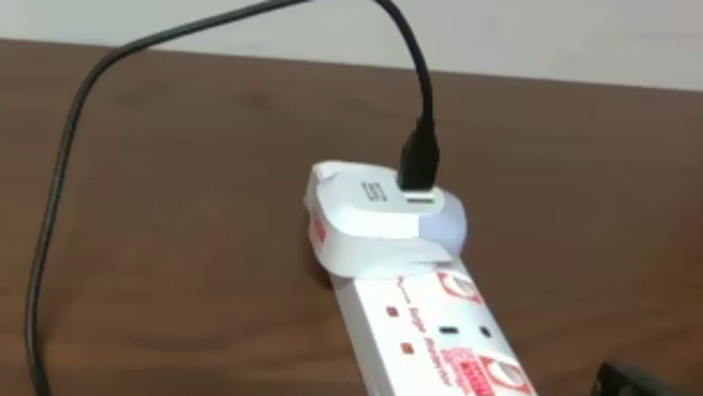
Q1. From where this photo was taken, how far away is the surface at (701, 202)? Use inches.
A1. About 22.1 inches

Q2. From where this photo was taken, how far away is the socket @ (452, 378)? Use inches.
A2. About 12.5 inches

Q3. From where this photo was taken, how far away is the surface at (12, 248)? Use inches.
A3. About 13.8 inches

Q4. From where this photo was taken, how far away is the surface at (1, 394)? Use inches.
A4. About 11.0 inches

Q5. From where this photo was taken, how far away is the surface at (669, 251)? Use inches.
A5. About 19.6 inches

Q6. From where this photo was taken, how far away is the surface at (121, 68)? Use inches.
A6. About 21.6 inches

Q7. Find the depth of the surface at (669, 274). Use inches.
A7. About 18.7 inches

